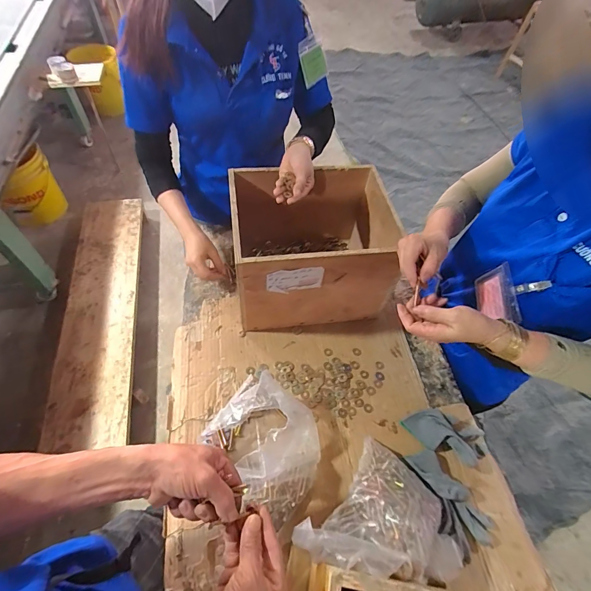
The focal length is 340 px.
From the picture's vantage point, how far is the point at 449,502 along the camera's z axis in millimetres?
569

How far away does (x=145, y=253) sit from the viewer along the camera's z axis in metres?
1.804

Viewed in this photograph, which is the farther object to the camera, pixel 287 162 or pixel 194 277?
pixel 194 277

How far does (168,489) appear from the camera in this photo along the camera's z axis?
0.377 m

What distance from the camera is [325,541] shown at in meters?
0.460

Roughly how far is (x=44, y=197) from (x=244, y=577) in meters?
1.995

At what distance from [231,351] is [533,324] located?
551 mm

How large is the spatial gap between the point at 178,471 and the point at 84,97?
2.419 metres

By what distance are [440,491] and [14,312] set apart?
6.018ft

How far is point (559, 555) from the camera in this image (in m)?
1.163

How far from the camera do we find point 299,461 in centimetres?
59.9

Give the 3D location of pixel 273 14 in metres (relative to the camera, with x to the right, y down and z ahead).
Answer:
(-0.043, -0.541, 0.656)

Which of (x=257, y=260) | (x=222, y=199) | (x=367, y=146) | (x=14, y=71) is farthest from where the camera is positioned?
(x=367, y=146)

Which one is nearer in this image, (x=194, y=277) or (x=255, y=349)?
(x=255, y=349)

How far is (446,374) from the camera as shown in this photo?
0.738 metres

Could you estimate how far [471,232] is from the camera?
2.022ft

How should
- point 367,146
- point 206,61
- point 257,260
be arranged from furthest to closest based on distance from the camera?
point 367,146
point 206,61
point 257,260

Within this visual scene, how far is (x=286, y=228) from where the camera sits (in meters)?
0.864

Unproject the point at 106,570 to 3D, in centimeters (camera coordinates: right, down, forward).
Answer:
(-23.7, 34.5, 42.7)

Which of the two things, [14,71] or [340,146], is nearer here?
[14,71]

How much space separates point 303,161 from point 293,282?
0.246 m

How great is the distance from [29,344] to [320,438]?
1.588 metres

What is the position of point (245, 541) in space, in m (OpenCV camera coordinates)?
(-0.057, 0.278, 0.385)
